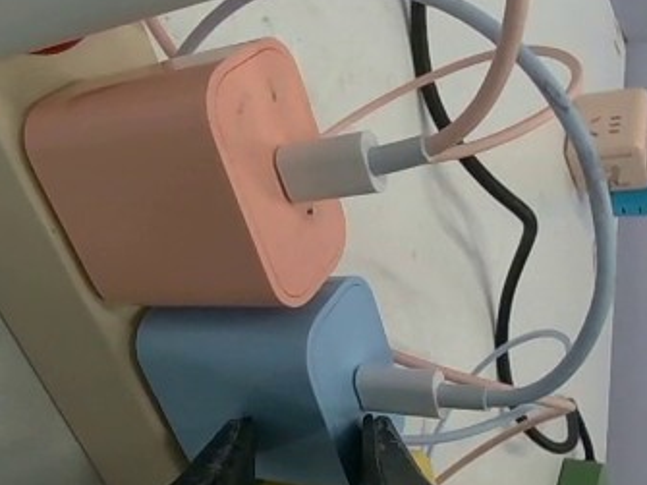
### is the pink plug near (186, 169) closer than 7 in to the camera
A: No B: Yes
B: Yes

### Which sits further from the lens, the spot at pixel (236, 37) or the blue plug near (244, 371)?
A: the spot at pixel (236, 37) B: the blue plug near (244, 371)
A: the spot at pixel (236, 37)

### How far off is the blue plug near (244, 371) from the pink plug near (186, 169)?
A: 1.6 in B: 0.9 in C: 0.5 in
A: 1.6 in

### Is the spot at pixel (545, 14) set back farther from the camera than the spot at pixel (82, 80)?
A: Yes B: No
A: Yes

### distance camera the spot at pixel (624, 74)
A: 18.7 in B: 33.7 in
B: 33.7 in

